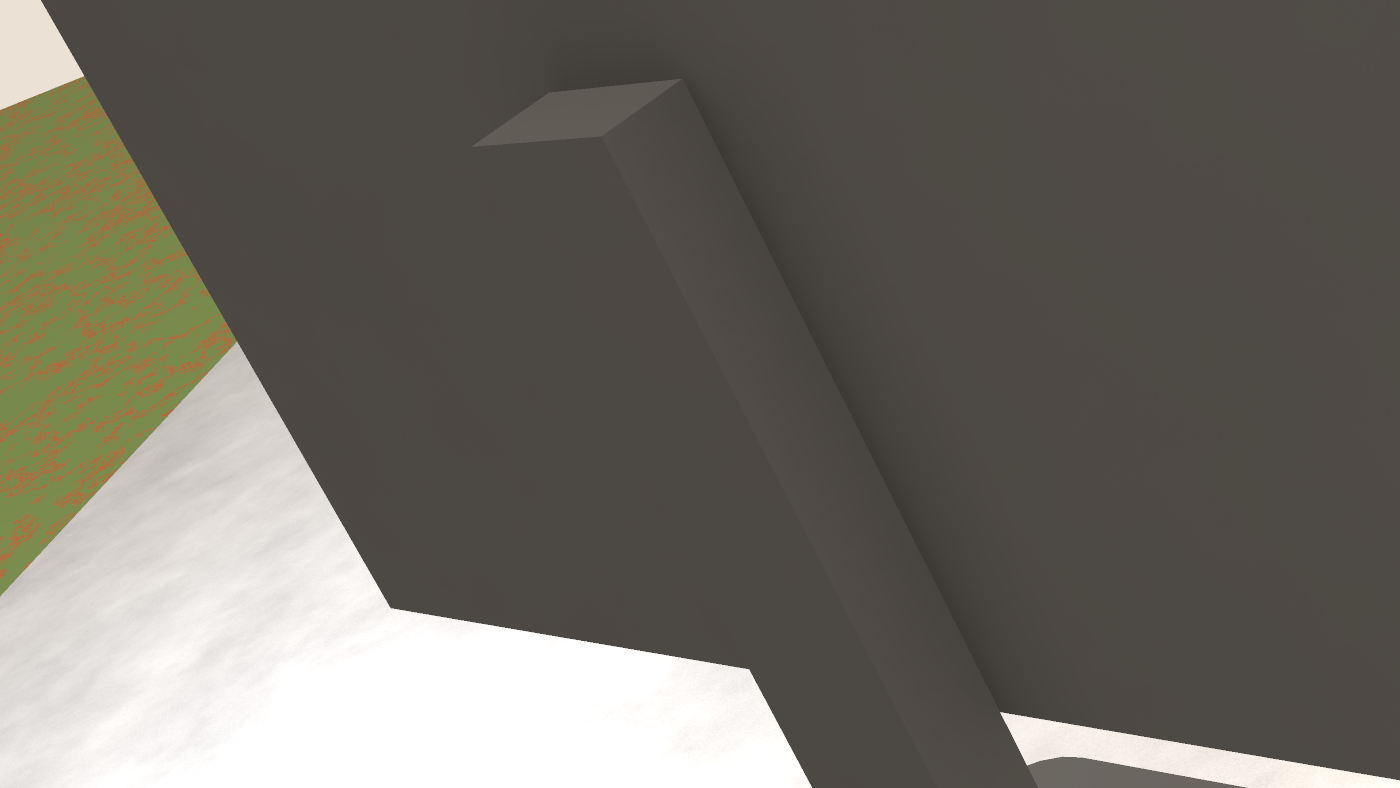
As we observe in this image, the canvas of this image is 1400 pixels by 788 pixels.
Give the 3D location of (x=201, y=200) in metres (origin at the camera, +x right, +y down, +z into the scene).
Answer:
(-0.147, -0.057, 0.899)

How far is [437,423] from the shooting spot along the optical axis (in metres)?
0.868

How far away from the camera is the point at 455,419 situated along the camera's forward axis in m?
0.858

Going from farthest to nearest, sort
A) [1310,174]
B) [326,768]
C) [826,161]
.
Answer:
[326,768]
[826,161]
[1310,174]

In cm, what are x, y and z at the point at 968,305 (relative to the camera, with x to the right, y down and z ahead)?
(5.6, -1.9, 64.2)

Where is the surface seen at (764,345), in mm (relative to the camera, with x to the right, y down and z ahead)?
(14, -11, 684)

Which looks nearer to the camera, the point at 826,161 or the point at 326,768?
the point at 826,161

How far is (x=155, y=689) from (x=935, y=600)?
2.235 feet

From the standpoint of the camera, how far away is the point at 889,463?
0.701m

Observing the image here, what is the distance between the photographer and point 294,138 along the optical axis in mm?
831

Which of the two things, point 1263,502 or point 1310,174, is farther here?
point 1263,502

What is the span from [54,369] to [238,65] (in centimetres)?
404.4

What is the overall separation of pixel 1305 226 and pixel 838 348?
0.160m

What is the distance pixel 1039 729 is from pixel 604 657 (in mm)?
242

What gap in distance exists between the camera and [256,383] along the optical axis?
1.674 m

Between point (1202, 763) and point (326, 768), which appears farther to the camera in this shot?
point (326, 768)

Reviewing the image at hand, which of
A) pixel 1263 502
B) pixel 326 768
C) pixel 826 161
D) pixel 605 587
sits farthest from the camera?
pixel 326 768

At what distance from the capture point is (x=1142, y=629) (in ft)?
2.179

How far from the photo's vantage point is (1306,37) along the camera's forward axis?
1.713ft

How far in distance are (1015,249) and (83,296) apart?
4.645 metres

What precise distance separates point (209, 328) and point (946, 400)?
13.035 feet

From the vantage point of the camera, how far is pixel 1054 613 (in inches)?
27.03

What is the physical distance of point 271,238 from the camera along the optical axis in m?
0.879
